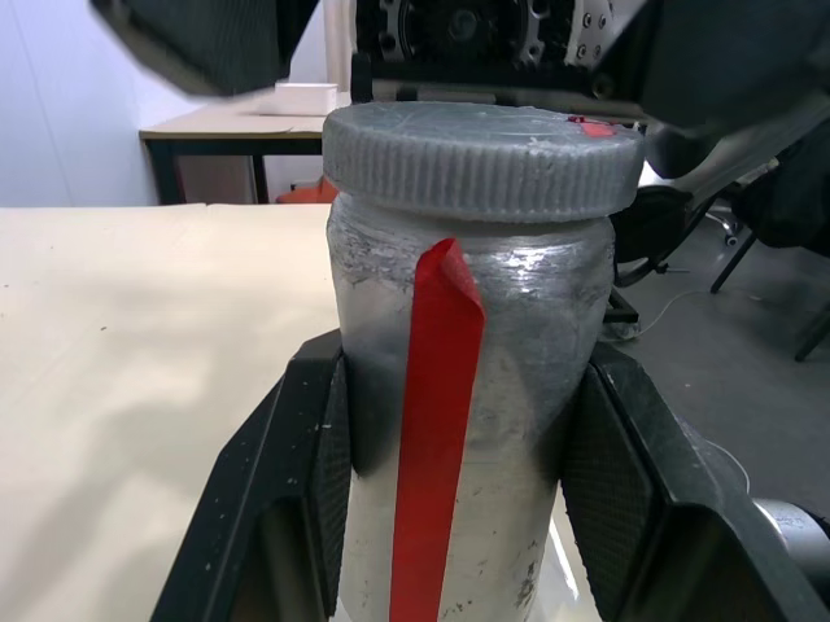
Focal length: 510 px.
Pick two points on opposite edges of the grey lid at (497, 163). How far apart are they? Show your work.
Real span ≈ 4.4 cm
Opposite edges: (323, 151), (640, 174)
Apparent span = sqrt((640 - 323)^2 + (174 - 151)^2) = 318 px
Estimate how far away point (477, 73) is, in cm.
10.7
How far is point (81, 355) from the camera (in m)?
0.397
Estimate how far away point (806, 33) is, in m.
0.067
